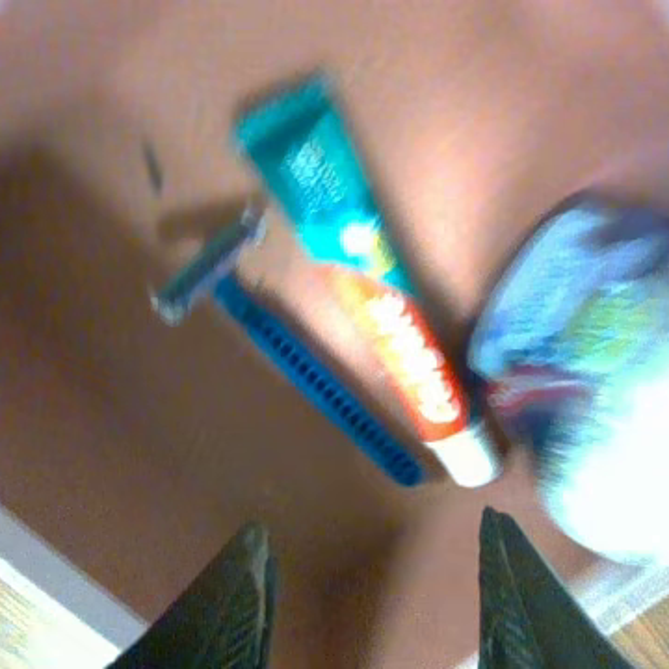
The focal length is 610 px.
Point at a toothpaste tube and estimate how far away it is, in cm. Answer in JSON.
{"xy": [290, 132], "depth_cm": 19.2}
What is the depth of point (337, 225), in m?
0.194
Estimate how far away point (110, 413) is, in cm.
21.7
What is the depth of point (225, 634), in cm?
6.5
